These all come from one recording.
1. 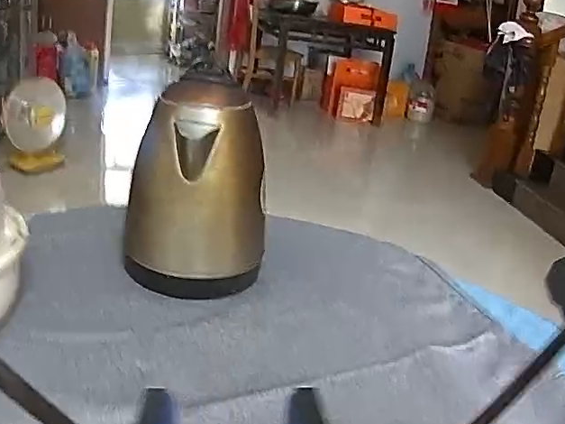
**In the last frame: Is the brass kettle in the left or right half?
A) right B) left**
B) left

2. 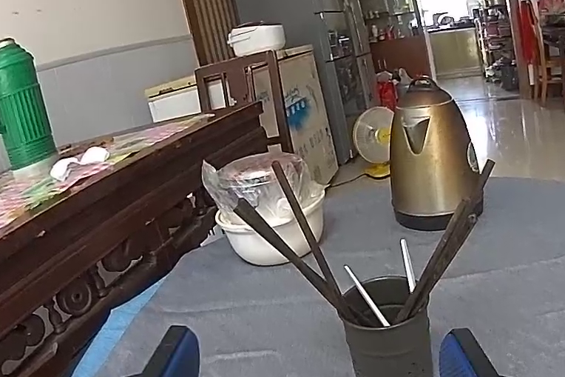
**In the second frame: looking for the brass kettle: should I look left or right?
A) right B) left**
A) right

